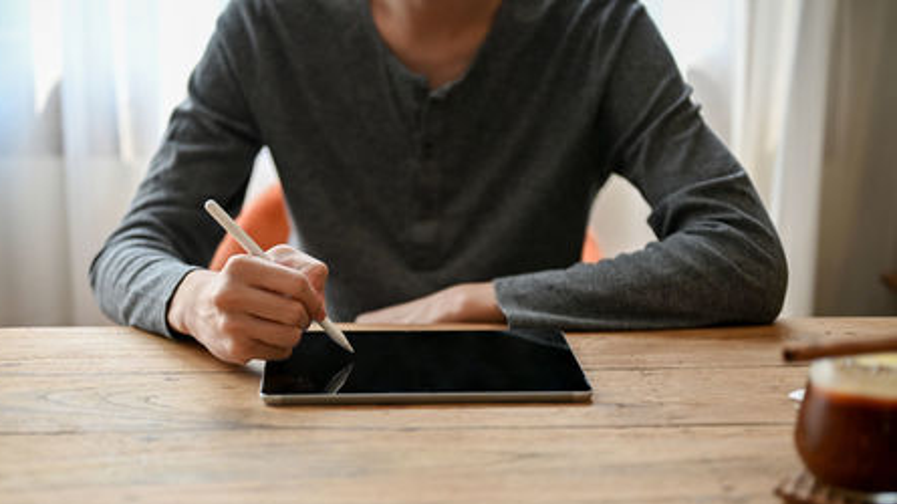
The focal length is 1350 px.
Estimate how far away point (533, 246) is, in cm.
145.2
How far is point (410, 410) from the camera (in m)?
0.906
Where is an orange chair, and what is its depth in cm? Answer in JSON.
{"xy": [275, 228], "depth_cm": 165.6}
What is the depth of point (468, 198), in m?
1.418
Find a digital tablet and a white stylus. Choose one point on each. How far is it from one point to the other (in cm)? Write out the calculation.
Digital tablet: pixel (430, 367), depth ~ 97.4 cm
White stylus: pixel (261, 255), depth ~ 102.8 cm
Gap in the image plane ~ 15.1 cm
Depth gap = 102.8 - 97.4 = 5.4 cm
Distance = sqrt(gap in the image plane**2 + depth gap**2) = sqrt(15.1**2 + 5.4**2) = 16.0 cm
